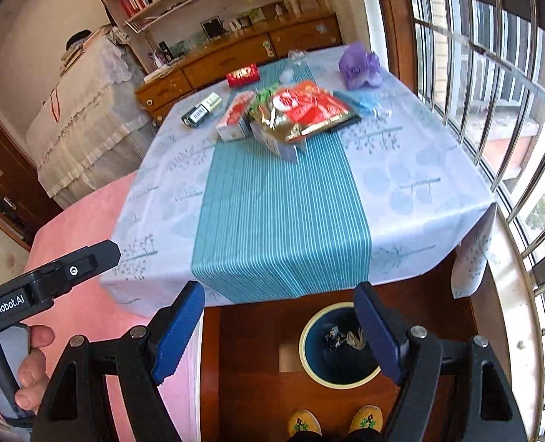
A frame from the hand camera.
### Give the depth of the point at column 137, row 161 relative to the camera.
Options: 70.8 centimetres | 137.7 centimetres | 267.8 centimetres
137.7 centimetres

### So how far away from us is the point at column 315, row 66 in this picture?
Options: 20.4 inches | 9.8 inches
20.4 inches

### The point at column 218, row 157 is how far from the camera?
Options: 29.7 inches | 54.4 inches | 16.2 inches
16.2 inches

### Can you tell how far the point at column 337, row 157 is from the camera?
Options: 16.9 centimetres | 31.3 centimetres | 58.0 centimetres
31.3 centimetres

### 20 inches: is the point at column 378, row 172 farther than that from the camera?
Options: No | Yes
No

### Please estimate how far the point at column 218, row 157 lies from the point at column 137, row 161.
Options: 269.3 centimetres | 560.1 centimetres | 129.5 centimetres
129.5 centimetres

